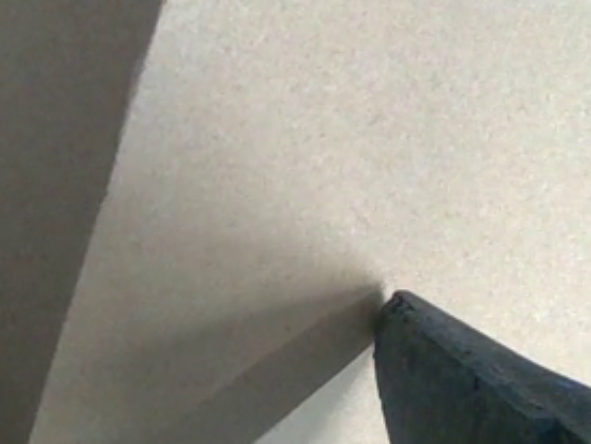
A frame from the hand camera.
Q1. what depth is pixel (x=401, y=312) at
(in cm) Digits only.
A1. 13.9

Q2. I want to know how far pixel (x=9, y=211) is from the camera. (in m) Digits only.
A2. 0.119

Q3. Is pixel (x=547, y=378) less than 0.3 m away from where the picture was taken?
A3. yes

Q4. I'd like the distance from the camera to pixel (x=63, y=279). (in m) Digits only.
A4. 0.110

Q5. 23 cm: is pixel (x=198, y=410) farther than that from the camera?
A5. no

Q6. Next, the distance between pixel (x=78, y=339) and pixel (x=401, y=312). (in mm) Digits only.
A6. 50

